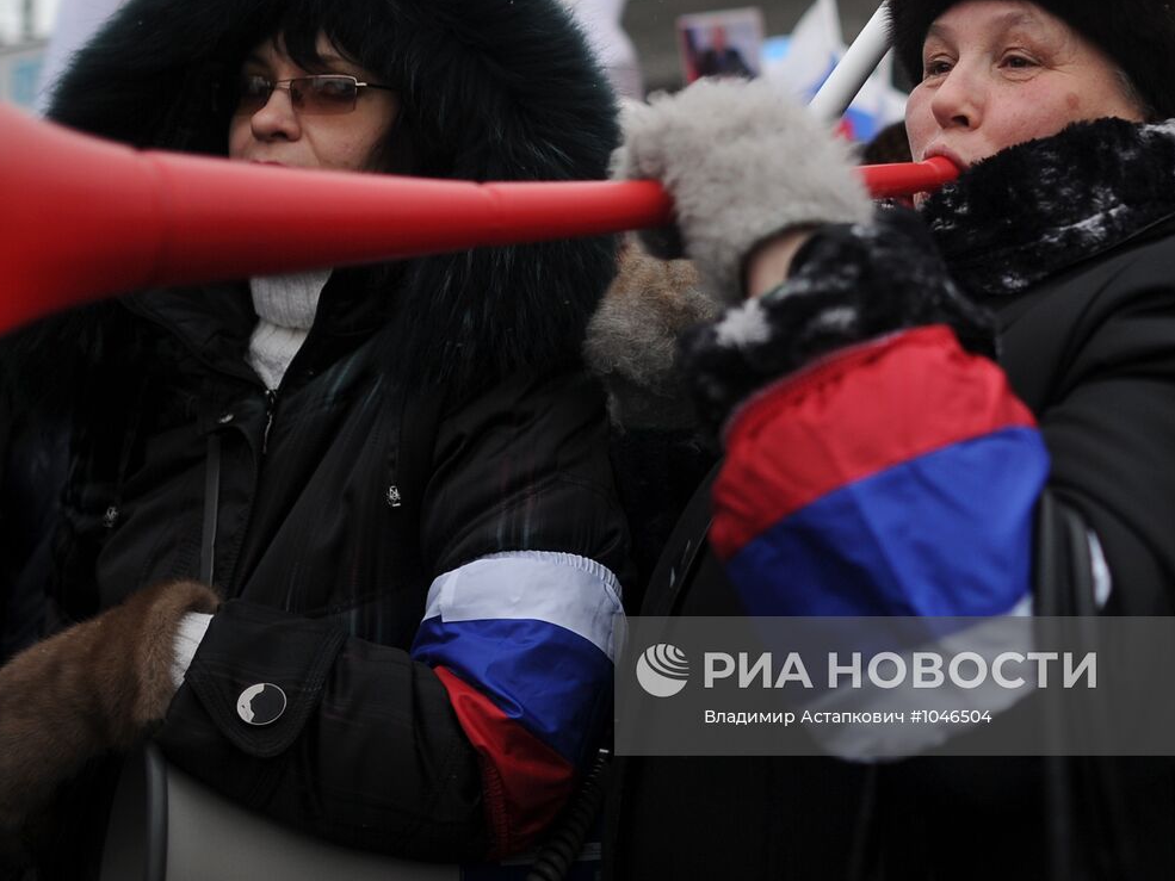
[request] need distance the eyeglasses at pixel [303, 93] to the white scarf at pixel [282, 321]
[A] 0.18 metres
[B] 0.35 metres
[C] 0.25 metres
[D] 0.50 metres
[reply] A
